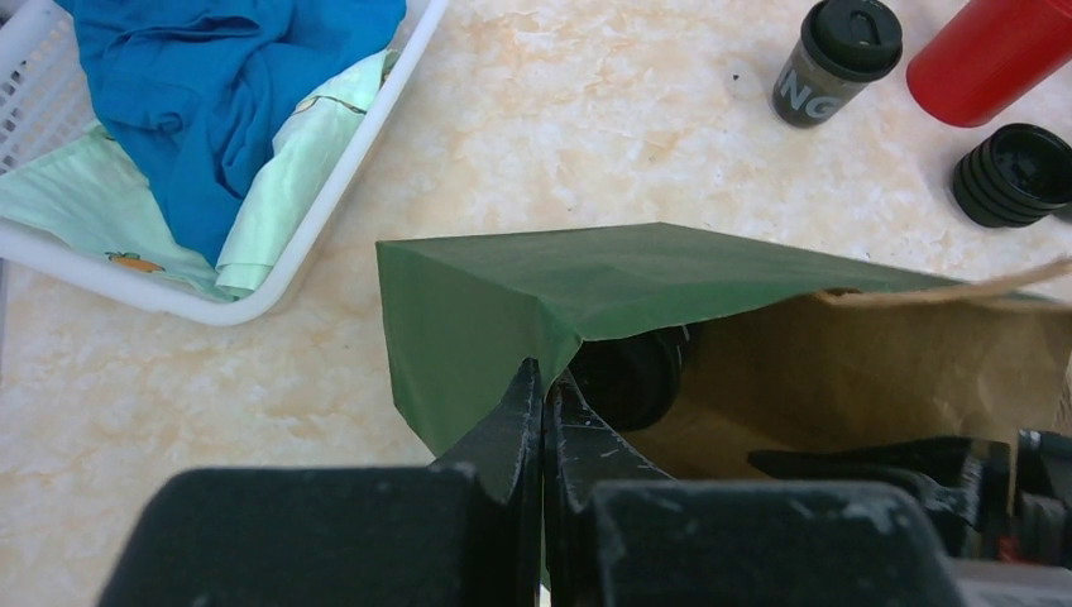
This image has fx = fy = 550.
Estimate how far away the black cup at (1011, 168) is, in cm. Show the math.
Actual size ~ 9.6 cm
Edges: (1011, 124), (1011, 226)
Apparent size = 226 - 124 = 102 px
Distance = focal length * actual size / apparent size = 550 * 9.6 / 102 = 51.8 cm
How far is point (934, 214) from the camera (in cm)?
53.8
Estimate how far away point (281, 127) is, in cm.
39.2
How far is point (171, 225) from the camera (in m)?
0.398
